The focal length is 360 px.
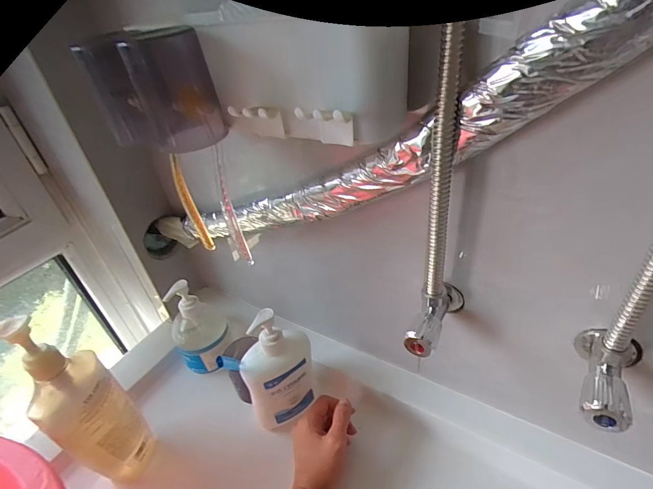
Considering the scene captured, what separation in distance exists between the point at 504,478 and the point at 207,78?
0.532 meters

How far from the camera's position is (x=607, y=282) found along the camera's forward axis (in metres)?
0.314

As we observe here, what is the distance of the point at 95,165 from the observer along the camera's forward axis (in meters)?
0.498

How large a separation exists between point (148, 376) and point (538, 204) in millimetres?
609

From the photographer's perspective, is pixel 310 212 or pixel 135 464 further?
pixel 135 464

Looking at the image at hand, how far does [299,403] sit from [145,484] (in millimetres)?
234

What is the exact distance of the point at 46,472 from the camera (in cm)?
33.6

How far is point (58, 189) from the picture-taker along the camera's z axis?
23.35 inches

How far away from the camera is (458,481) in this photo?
1.416 feet

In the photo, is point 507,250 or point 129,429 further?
point 129,429

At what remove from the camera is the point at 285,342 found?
0.455m

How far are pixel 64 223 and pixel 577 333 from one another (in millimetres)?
743

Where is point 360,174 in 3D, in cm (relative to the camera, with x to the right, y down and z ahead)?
(3.2, -6.5, 33.6)

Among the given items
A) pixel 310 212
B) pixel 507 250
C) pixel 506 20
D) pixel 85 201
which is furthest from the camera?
pixel 85 201

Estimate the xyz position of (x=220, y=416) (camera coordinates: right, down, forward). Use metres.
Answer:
(-0.177, 0.289, 0.607)

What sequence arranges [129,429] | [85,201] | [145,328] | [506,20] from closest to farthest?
[506,20]
[129,429]
[85,201]
[145,328]

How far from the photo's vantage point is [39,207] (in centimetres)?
58.9

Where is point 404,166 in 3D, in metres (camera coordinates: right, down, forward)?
(0.066, -0.066, 0.307)

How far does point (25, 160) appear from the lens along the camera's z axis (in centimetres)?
55.7

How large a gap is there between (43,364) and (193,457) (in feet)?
0.942

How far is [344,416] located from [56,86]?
1.774 ft

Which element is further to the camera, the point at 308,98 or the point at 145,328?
the point at 145,328

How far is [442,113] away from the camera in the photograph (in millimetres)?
262
